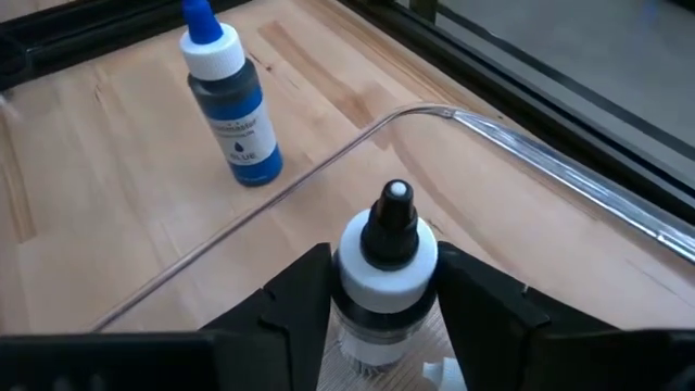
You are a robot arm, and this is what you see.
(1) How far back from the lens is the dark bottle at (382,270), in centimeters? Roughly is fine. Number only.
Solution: 9
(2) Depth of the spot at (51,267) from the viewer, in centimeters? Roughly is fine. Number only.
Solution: 20
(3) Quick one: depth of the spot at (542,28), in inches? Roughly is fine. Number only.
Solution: 73
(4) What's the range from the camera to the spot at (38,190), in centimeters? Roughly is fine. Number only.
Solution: 23
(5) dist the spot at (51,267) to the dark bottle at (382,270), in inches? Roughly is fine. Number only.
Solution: 8
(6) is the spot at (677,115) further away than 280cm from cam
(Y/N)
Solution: N
